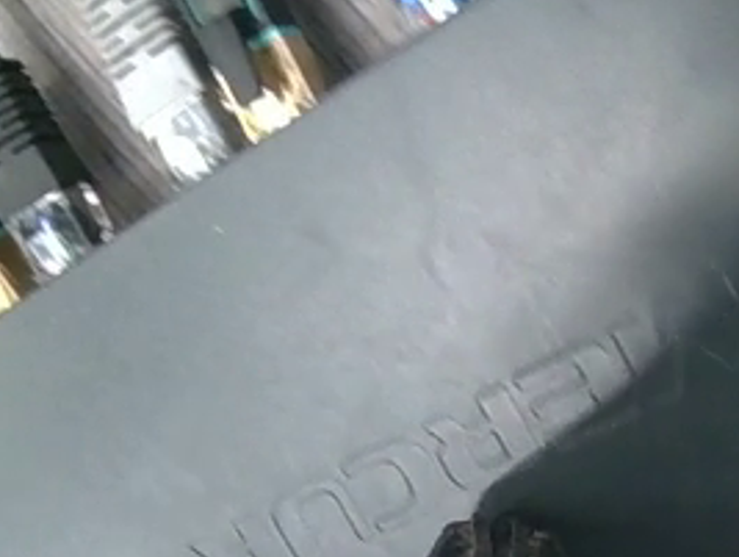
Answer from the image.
nearer of pixel <156, 333> and pixel <549, 51>: Pixel <549, 51>.
depth to pixel <682, 536>: 14 centimeters.
point-to-point distance pixel <189, 242>–pixel <303, 322>: 2 centimeters.
pixel <156, 333> to pixel <372, 356> straight line: 3 centimeters.
